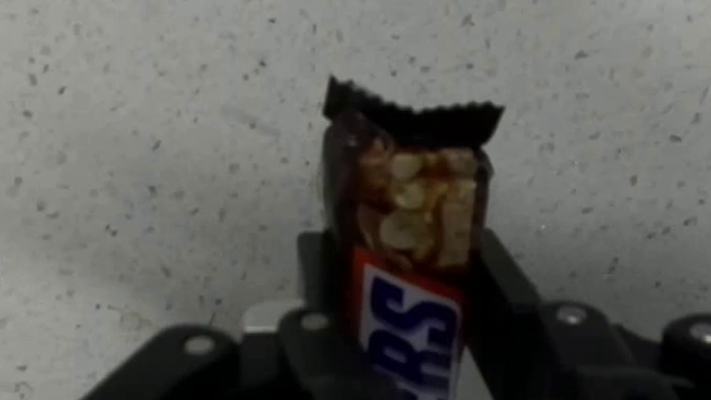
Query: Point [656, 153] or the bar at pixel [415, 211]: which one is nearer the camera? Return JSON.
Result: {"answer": "bar at pixel [415, 211]"}
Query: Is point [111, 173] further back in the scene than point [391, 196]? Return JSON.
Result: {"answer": true}
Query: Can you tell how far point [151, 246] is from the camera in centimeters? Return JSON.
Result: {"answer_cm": 22.8}
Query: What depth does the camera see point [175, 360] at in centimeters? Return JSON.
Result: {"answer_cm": 11.4}
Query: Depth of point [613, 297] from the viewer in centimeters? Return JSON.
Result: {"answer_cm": 24.9}
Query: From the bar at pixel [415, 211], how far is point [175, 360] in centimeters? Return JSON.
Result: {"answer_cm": 5.4}
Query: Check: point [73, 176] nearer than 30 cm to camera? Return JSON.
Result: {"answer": true}
